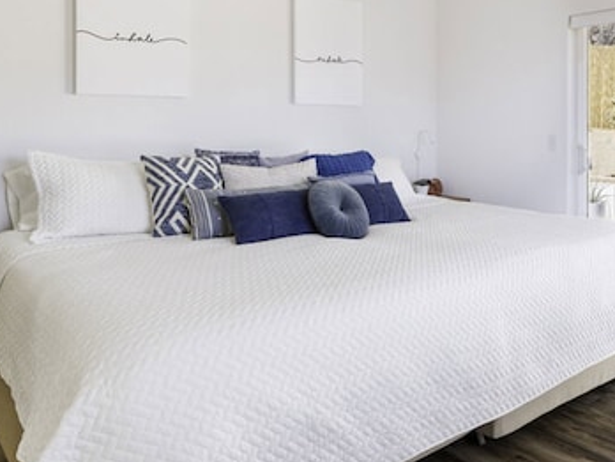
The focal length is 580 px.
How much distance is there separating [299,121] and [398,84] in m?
1.03

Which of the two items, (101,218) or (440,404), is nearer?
(440,404)

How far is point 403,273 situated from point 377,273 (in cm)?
9

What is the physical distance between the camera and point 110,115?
3.24 meters

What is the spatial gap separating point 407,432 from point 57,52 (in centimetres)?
257

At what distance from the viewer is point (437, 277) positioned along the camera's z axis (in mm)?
1907

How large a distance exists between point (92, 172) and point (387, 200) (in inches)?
56.0

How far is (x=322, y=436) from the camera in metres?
1.53

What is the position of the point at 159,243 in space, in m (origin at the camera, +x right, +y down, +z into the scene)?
(-0.62, 0.04, 2.59)

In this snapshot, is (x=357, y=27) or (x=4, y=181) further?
(x=357, y=27)

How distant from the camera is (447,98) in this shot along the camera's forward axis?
4.65 meters

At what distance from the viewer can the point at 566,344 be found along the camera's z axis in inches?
86.5

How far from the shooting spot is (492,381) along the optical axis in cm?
194

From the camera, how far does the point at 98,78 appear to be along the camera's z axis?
10.3ft

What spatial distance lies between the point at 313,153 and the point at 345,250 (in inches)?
72.4

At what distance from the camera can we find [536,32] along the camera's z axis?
3.87 metres

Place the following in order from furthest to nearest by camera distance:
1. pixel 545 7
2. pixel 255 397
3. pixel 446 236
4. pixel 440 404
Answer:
1. pixel 545 7
2. pixel 446 236
3. pixel 440 404
4. pixel 255 397

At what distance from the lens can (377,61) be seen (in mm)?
4315

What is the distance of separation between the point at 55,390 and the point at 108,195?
4.82 ft

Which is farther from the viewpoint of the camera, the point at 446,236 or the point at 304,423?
the point at 446,236

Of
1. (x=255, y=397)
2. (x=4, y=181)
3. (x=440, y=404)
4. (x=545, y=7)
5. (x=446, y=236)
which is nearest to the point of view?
(x=255, y=397)

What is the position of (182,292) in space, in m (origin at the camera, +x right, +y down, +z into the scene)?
(-0.35, 0.17, 1.76)

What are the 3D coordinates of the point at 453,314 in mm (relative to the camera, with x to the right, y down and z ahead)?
(464, 257, 1831)
